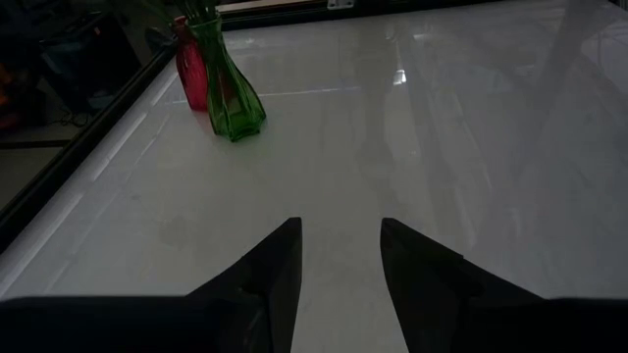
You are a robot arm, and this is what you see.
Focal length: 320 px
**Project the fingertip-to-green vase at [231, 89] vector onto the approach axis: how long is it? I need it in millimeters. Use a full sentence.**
Measured along the approach axis, the fingertips are short of the green vase at [231, 89] by 249mm.

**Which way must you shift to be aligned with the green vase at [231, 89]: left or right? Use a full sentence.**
To grasp the green vase at [231, 89], the jaws have to slide left.

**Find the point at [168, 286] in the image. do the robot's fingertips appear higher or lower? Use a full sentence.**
In the image, the robot's fingertips appear higher than the point at [168, 286].

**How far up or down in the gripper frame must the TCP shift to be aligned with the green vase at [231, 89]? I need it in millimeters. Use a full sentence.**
The up/down move of the end effector in its own frame that lines it up with the green vase at [231, 89] is 30mm up.

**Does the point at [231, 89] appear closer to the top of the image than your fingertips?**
Yes.

